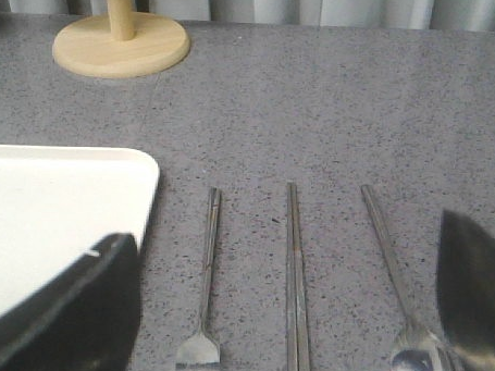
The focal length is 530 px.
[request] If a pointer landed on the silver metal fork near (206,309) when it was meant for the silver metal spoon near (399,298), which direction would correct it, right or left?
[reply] right
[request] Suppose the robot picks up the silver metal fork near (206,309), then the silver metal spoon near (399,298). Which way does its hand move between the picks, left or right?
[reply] right
